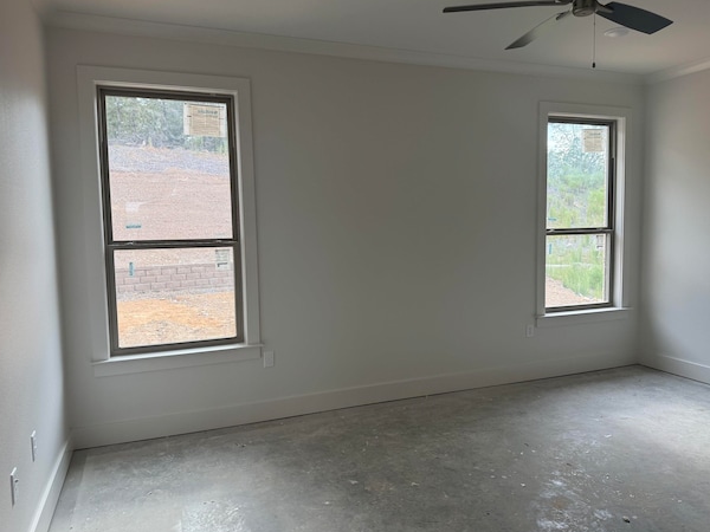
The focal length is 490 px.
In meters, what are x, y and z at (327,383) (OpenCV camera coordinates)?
(-0.21, 0.89, 3.74)

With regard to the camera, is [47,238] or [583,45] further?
[583,45]

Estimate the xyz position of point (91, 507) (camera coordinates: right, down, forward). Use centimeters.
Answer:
(-133, 123, 252)

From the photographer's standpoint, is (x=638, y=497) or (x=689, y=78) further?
(x=689, y=78)

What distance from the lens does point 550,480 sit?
270 cm

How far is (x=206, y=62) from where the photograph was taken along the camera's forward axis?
3.30 m

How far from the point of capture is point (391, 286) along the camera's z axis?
389 cm

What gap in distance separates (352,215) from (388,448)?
166 cm

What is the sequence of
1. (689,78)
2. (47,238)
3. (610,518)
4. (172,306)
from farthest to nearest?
(689,78), (172,306), (47,238), (610,518)

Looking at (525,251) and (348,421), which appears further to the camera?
(525,251)

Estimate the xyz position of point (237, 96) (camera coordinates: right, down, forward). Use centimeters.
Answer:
(-80, -116, 338)

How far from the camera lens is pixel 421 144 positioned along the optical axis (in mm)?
3885

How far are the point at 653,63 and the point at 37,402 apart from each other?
16.5 ft

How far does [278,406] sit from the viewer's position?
3.61 m

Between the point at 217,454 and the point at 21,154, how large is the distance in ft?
6.47

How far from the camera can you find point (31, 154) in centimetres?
247

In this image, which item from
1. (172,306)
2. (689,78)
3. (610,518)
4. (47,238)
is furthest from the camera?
(689,78)

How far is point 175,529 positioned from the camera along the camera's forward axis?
2340 millimetres

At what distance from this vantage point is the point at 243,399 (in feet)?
11.6

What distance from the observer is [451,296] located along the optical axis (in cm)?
408

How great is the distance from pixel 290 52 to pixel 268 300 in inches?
69.3

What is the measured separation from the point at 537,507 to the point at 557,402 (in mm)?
1560

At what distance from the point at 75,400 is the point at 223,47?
2.49 metres
